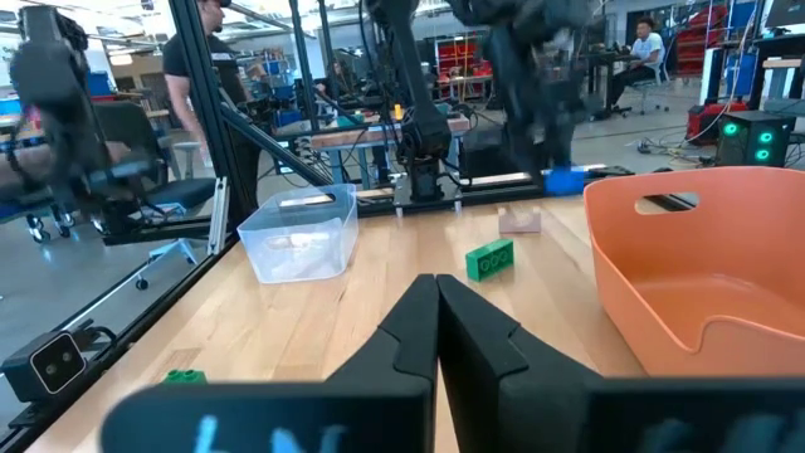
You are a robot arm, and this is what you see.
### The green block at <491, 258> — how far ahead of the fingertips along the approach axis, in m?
0.346 m

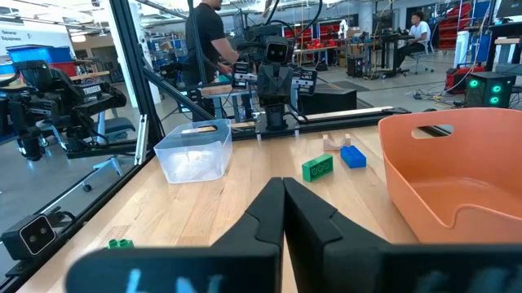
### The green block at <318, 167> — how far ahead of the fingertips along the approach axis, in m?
0.346 m

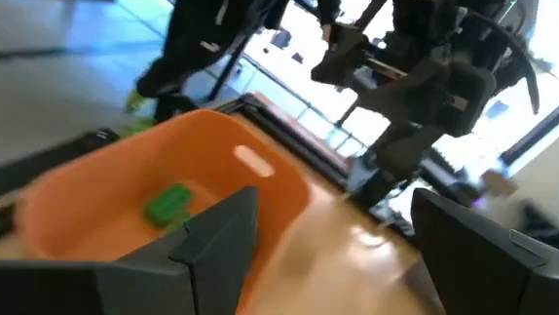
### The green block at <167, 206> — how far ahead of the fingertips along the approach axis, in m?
0.222 m

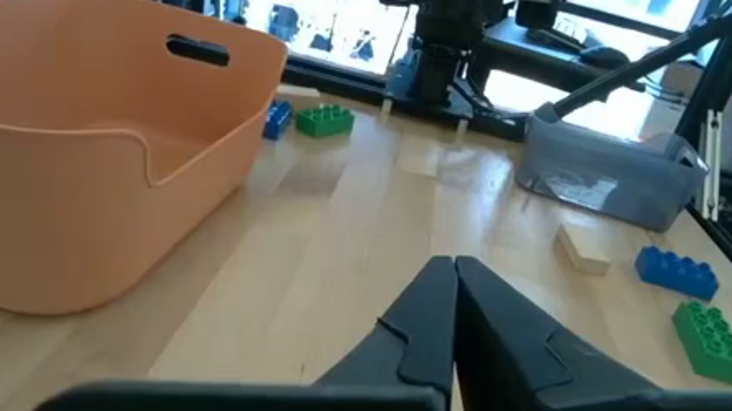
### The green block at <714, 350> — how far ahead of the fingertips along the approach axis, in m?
0.221 m

